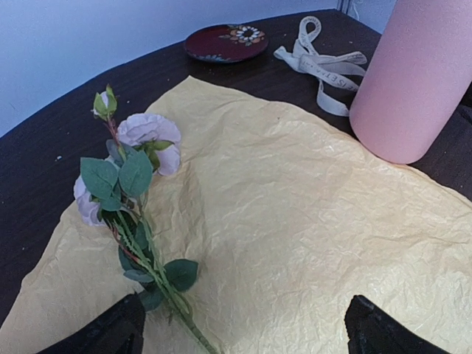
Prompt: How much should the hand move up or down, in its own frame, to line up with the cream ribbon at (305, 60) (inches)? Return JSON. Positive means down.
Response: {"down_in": -4.7}

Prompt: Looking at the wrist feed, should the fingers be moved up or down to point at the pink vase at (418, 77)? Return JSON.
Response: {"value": "up"}

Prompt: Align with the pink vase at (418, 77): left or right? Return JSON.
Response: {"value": "right"}

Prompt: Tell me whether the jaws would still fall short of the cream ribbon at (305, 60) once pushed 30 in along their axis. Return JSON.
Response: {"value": false}

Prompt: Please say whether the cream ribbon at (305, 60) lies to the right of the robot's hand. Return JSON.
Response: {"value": true}

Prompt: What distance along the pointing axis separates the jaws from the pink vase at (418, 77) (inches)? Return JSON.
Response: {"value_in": 5.5}

